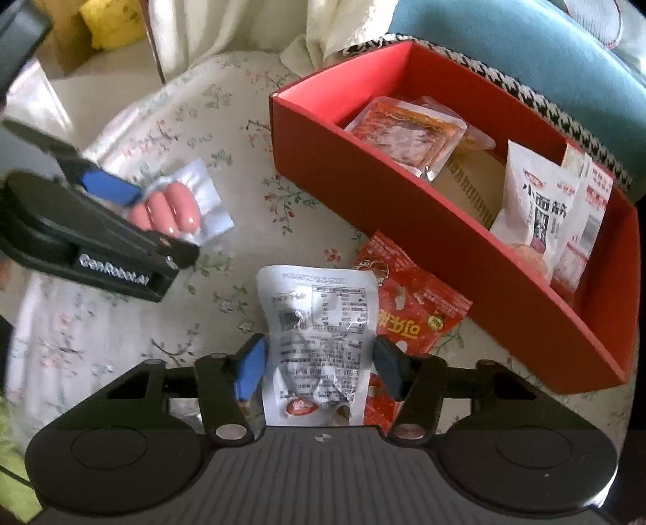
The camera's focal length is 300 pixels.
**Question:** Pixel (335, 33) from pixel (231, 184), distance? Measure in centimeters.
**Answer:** Roughly 17.2 centimeters in a straight line.

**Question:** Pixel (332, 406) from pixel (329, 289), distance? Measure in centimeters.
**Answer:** Roughly 5.6 centimeters in a straight line.

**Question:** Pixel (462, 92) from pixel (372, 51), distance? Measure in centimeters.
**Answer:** Roughly 9.9 centimeters in a straight line.

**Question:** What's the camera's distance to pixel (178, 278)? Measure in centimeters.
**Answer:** Around 18.6 centimeters.

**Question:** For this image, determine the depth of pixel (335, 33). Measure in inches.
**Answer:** Maybe 8.3 inches.

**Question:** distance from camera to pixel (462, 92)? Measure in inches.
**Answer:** That's 9.1 inches.

